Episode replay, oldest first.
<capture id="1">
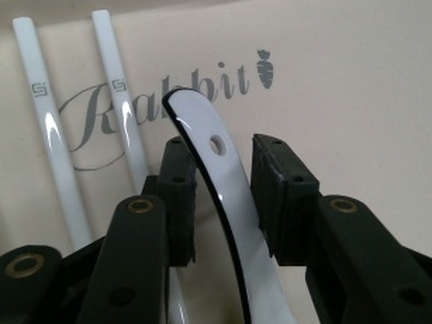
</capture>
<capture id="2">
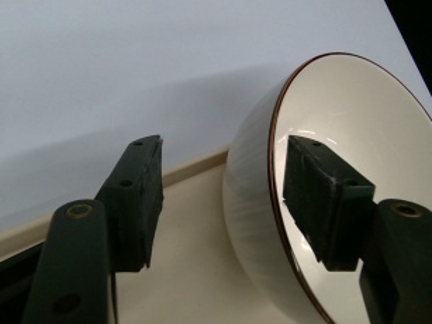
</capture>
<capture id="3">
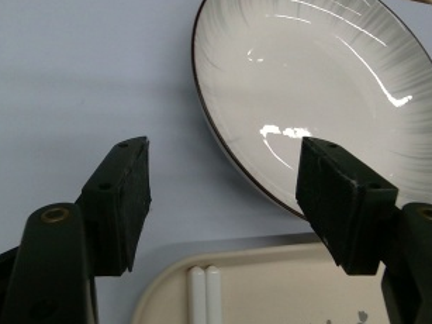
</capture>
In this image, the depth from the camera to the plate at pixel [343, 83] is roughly 22cm.
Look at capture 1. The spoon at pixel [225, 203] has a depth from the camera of 9cm.
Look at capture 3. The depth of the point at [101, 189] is 7cm.
